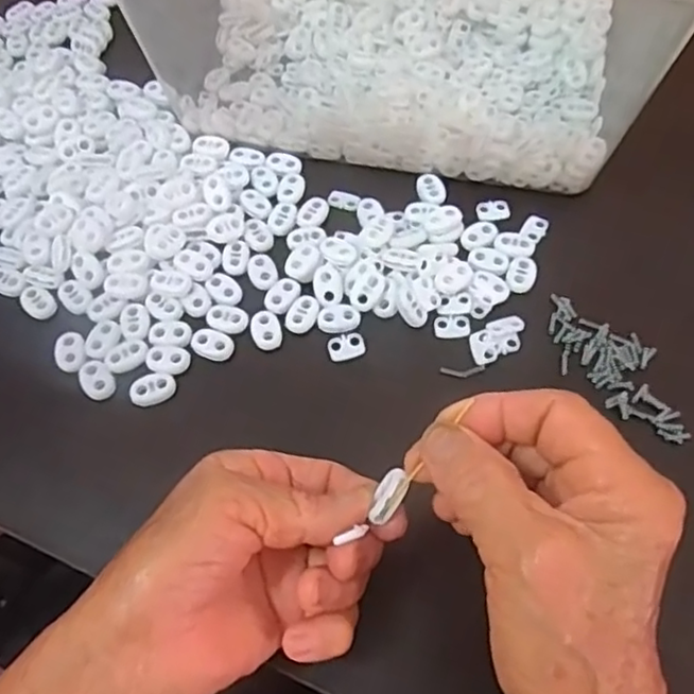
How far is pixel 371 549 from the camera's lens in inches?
10.12

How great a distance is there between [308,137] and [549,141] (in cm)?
14.3

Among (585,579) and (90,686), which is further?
(90,686)

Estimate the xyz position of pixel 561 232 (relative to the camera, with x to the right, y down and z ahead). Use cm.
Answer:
(12.3, -6.5, 38.7)

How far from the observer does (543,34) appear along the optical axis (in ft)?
1.488

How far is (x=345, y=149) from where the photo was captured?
1.326 ft

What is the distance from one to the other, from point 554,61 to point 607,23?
39mm

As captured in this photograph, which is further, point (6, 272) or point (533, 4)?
point (533, 4)

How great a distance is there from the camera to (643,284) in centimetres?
37.2

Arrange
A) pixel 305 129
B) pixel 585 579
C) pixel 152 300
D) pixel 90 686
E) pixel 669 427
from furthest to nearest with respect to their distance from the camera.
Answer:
pixel 305 129, pixel 152 300, pixel 669 427, pixel 90 686, pixel 585 579

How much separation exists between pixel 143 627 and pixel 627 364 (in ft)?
0.838

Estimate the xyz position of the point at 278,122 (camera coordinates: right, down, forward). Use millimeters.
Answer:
(-42, -139, 419)

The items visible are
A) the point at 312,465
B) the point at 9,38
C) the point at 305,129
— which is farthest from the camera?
the point at 9,38

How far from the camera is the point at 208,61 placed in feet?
1.495

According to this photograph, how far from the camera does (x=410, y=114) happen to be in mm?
401

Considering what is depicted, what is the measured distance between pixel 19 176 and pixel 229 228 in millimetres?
136

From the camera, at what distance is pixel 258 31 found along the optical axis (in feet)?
1.513

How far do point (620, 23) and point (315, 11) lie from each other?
0.654 ft

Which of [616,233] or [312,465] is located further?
[616,233]

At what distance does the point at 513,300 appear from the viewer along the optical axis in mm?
365

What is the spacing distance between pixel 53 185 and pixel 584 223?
12.18 inches

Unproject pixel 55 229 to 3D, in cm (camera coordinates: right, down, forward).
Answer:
(-16.1, -6.5, 37.5)

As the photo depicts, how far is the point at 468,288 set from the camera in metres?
0.363
